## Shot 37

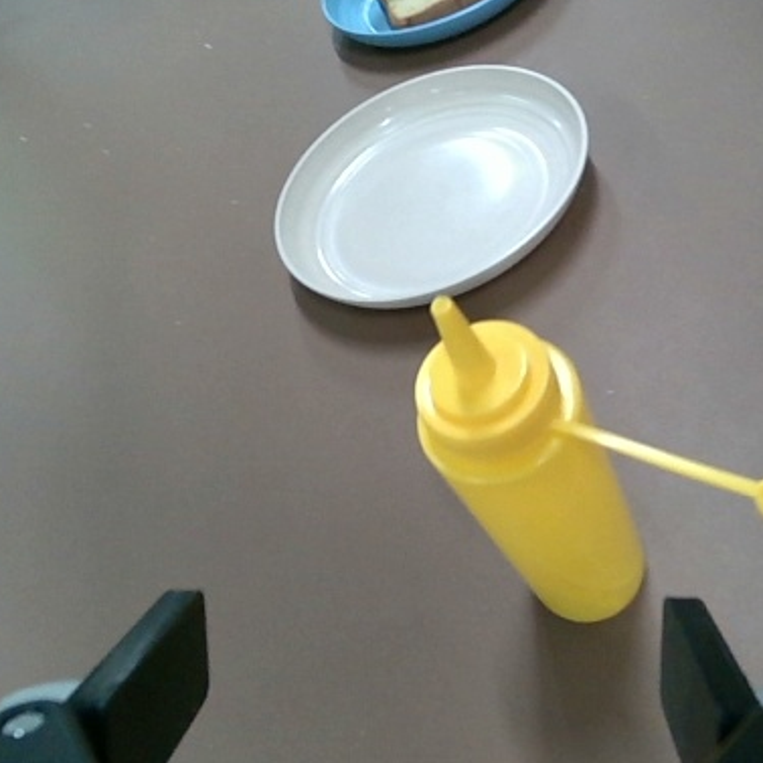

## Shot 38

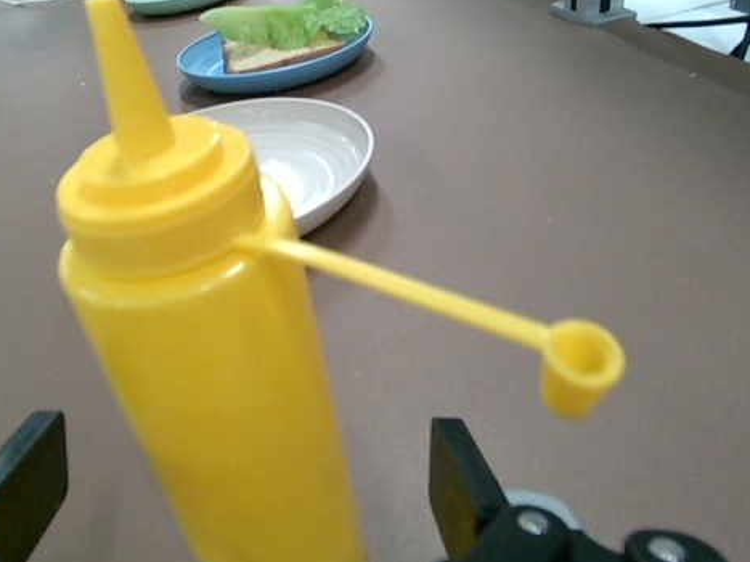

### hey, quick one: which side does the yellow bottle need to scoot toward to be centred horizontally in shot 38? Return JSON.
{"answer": "right"}

